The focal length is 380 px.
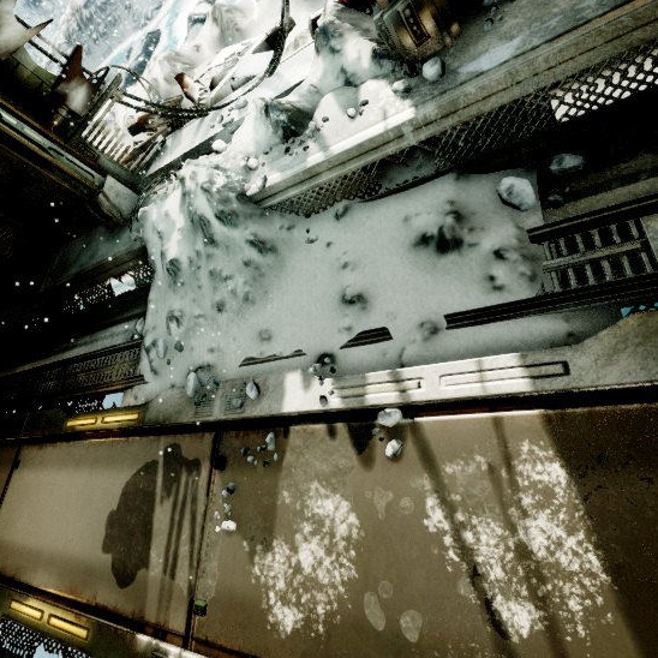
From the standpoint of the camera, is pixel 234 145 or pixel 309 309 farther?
pixel 234 145

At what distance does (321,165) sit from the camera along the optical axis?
3.07 meters

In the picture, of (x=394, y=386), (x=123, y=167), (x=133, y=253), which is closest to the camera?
(x=394, y=386)

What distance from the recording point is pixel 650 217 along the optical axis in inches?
83.0

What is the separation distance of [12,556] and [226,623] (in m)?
3.18

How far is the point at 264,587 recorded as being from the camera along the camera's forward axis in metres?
2.51

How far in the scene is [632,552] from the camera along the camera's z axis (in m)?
1.73

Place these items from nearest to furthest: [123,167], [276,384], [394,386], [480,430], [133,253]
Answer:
[480,430] → [394,386] → [276,384] → [133,253] → [123,167]

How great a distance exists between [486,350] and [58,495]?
4515 millimetres

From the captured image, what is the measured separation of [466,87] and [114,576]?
15.1 feet

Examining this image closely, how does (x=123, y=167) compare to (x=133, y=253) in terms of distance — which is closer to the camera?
(x=133, y=253)

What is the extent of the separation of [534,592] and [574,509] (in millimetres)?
413

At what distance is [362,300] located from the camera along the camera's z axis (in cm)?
280

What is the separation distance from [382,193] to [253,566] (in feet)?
9.23

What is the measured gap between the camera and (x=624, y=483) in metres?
1.82

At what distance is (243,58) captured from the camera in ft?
14.2

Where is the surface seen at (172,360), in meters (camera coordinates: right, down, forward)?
(-1.56, 0.31, 3.76)

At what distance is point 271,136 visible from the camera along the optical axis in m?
3.48

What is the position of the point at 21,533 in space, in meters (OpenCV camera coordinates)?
(-3.39, 2.24, 4.16)

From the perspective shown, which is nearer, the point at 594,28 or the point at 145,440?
the point at 594,28

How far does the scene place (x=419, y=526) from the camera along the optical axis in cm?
218

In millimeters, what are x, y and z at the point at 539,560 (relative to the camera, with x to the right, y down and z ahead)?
(968, 1062, 1874)

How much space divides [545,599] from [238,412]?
2.19 meters
